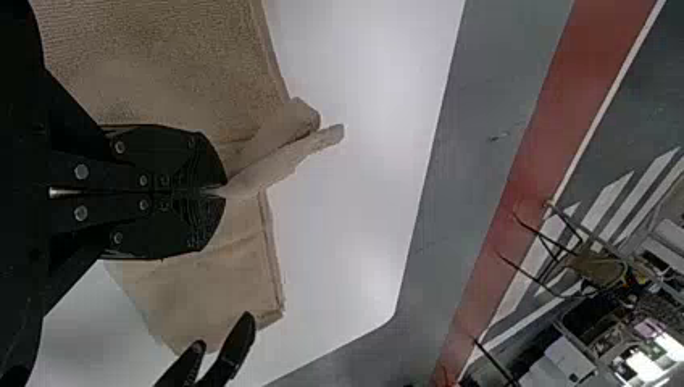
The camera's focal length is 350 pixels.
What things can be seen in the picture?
Black grippers, tan cloth, white tabletop, grey floor with red and white stripes, chair, background clutter
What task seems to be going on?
Folding or picking up a cloth
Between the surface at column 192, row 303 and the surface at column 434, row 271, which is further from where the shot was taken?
surface at column 434, row 271
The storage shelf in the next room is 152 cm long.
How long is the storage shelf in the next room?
The storage shelf in the next room is 152 cm long.
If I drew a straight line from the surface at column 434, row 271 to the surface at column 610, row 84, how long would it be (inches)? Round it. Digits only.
74
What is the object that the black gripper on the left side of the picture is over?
A tan cloth, likely a towel
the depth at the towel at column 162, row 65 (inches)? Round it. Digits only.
11
